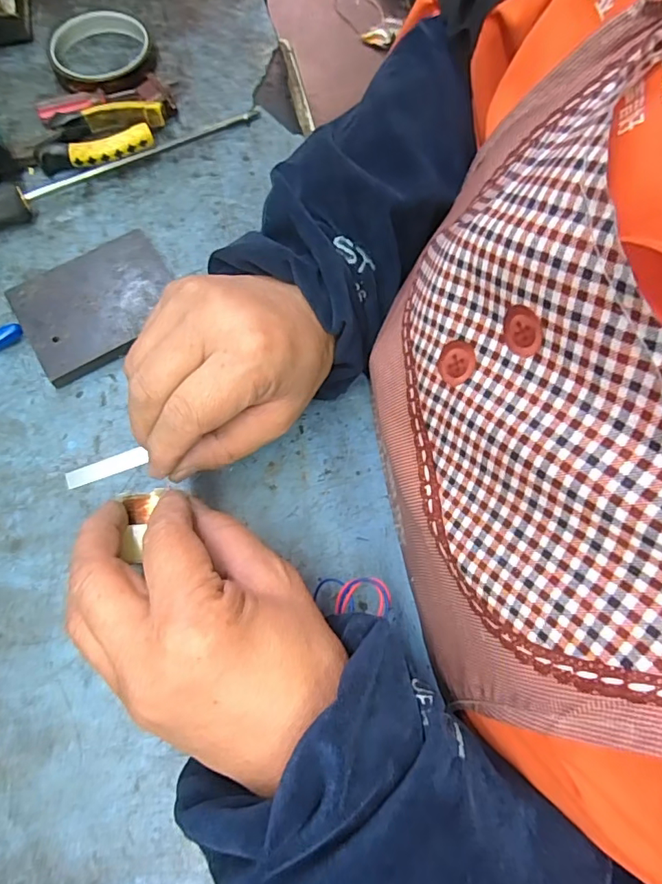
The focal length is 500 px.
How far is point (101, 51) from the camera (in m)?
0.418
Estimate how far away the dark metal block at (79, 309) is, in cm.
35.2
